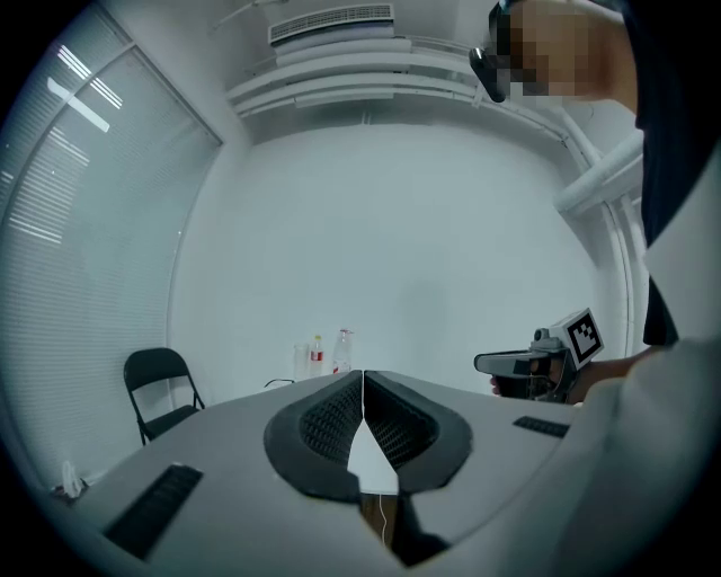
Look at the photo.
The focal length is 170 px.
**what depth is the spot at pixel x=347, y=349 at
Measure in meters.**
0.844 m

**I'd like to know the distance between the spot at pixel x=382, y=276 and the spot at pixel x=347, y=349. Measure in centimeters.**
42.7 cm

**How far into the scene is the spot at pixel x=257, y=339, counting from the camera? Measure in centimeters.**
92.1 cm

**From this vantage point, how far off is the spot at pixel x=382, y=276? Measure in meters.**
0.903 m

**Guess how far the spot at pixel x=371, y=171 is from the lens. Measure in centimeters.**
103.9 cm

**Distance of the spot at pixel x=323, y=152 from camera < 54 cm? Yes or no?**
No

